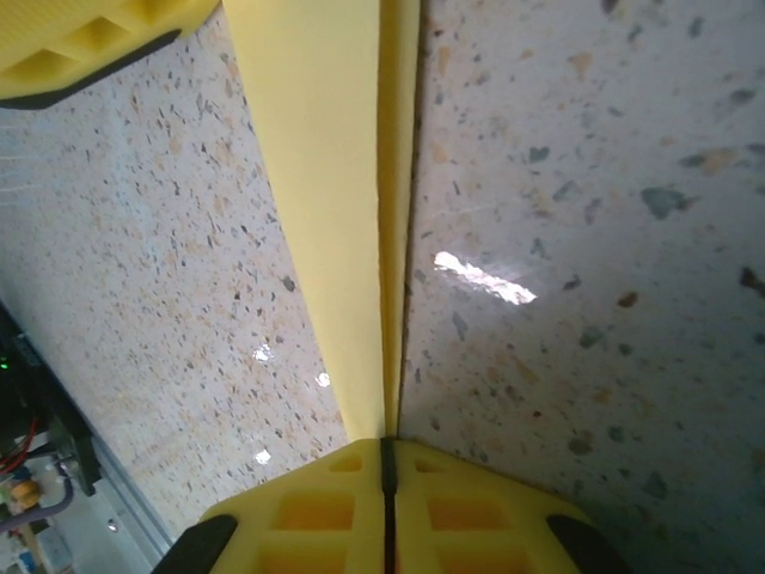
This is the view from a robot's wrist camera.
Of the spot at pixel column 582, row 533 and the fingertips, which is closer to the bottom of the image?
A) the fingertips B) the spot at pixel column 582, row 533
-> B
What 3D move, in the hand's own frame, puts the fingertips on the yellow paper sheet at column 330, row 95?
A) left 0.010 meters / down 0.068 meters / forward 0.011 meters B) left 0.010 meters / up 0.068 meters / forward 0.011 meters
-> B
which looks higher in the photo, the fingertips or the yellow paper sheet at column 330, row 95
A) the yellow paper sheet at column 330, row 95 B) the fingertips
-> A
